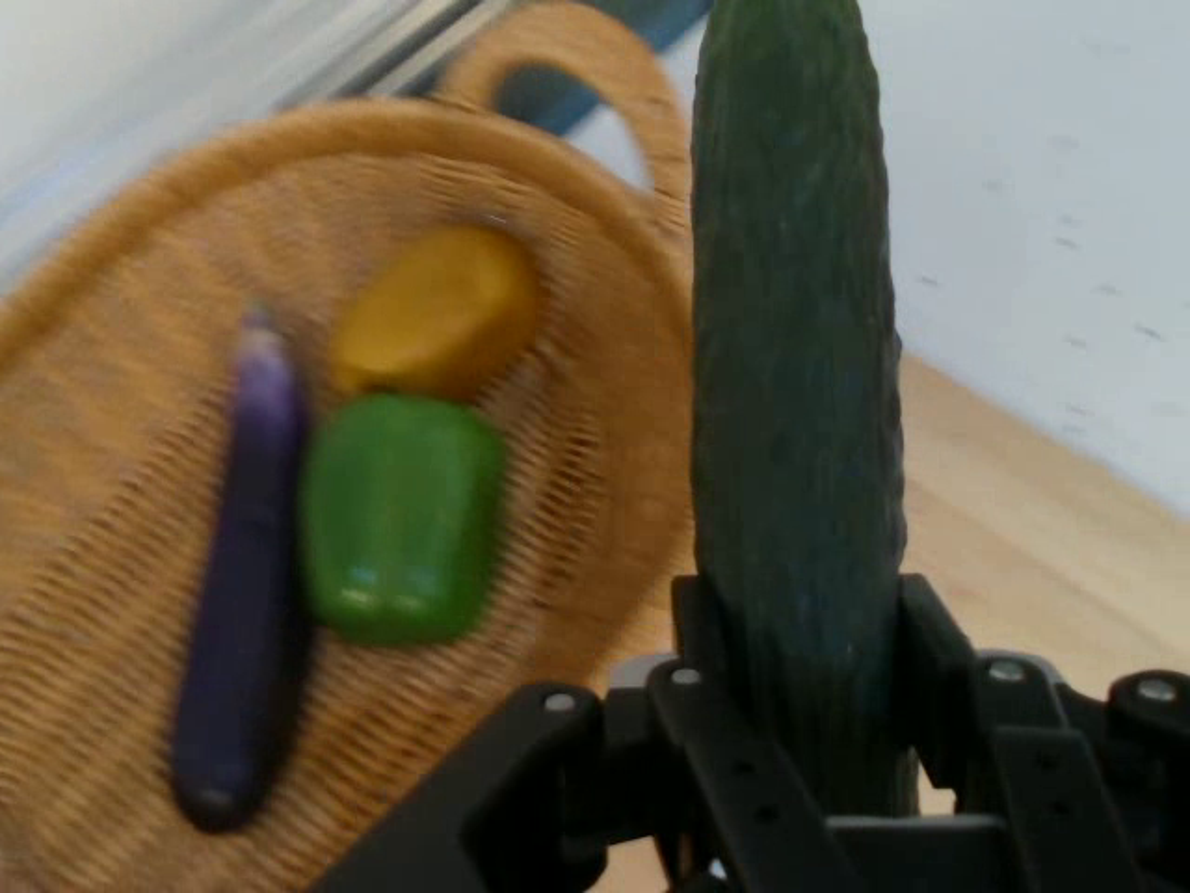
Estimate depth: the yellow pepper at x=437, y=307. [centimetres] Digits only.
40.2
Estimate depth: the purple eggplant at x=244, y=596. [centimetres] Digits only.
38.1
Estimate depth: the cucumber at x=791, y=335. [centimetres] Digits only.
15.1
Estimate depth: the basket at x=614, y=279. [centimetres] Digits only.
41.2
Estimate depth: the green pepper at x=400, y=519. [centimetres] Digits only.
36.4
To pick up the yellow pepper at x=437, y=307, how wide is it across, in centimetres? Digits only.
7.1
